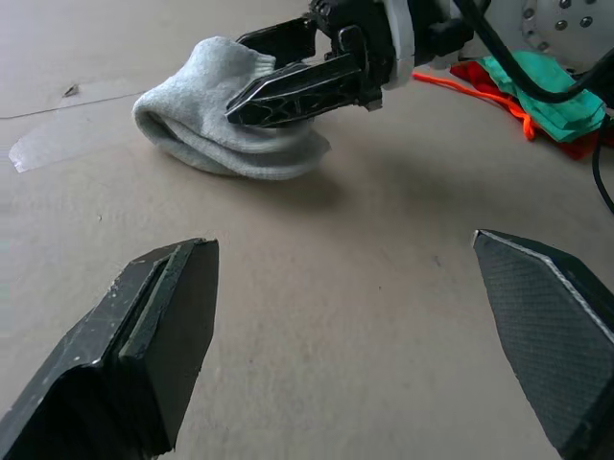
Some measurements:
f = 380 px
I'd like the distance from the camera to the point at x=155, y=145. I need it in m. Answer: The camera is 0.208 m from the point at x=155, y=145.
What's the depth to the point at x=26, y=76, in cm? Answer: The camera is 21.5 cm from the point at x=26, y=76.
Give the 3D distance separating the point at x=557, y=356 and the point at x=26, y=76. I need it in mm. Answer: approx 277 mm
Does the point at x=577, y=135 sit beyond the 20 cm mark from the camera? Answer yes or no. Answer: yes
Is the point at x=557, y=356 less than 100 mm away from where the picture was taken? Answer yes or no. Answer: yes
